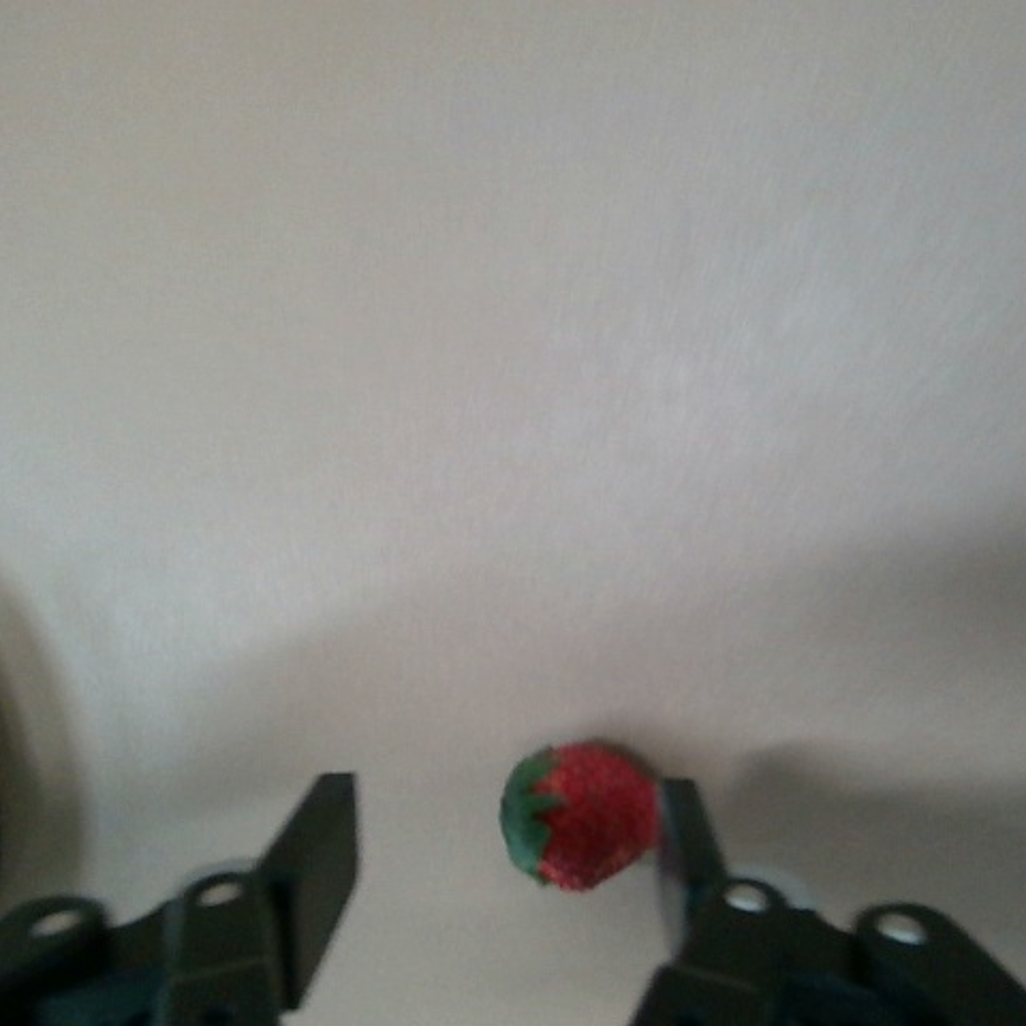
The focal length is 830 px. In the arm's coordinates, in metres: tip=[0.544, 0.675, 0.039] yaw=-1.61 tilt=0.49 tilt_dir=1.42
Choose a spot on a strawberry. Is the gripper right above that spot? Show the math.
Strawberry: pixel (582, 806)
Going straight down, the gripper lands at: (577, 768)
Error right in the image ≈ 0.003 m
Error up in the image ≈ -0.007 m
Image right, in the arm's axes = (cos(yaw), sin(yaw)) = (cos(-1.61), sin(-1.61)) = (-0.039, -0.999)
Image up, in the arm's axes = (-sin(yaw), cos(yaw)) = (0.999, -0.039)
Move = error right · image right + error up · image up = 0.003 · (-0.039, -0.999) + (-0.007) · (0.999, -0.039) = (-0.007, -0.003) m
New position = tip + move = (0.544, 0.675) + (-0.007, -0.003) = (0.537, 0.672) m
Length of the move = √((-0.007)² + (-0.003)²) = 0.008 m
Lined up (within 0.02 m)? 0.008 < 0.02, so yes
